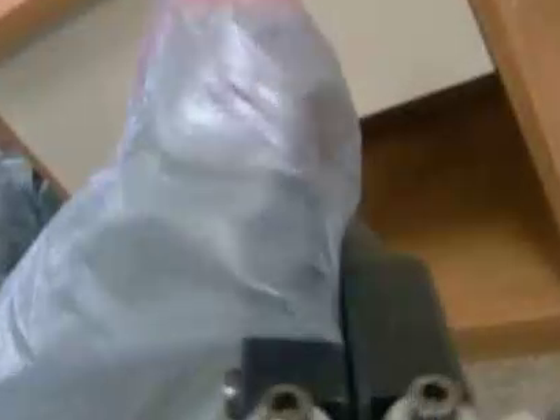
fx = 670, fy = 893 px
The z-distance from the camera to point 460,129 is 69.4 centimeters.
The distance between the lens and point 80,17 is 45.4 centimeters.
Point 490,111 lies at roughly 68.2 centimeters from the camera.
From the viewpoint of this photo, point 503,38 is 38.8 centimeters away.
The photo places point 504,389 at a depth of 61.7 centimeters.
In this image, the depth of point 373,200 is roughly 72.9 centimeters.
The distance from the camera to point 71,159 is 56.8 centimeters.
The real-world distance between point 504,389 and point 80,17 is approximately 44.0 centimeters.
